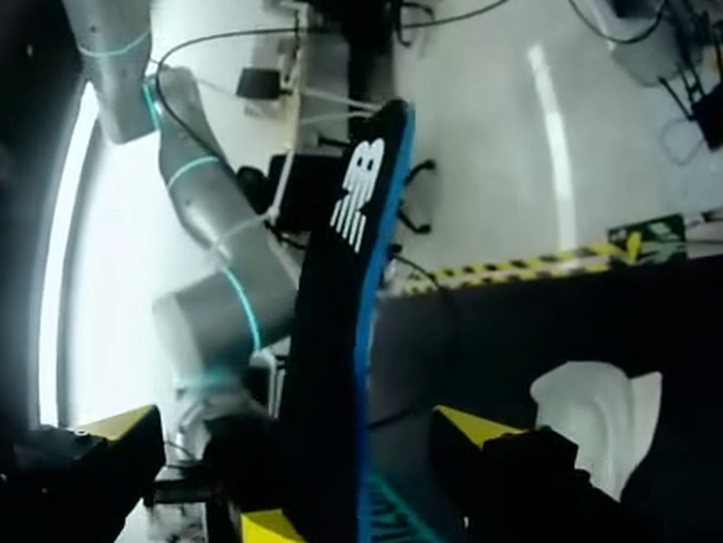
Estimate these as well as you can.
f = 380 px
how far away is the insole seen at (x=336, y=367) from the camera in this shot approximately 0.12 m
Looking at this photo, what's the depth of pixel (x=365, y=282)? approximately 0.12 m
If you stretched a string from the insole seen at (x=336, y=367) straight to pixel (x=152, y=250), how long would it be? approximately 3.06 m
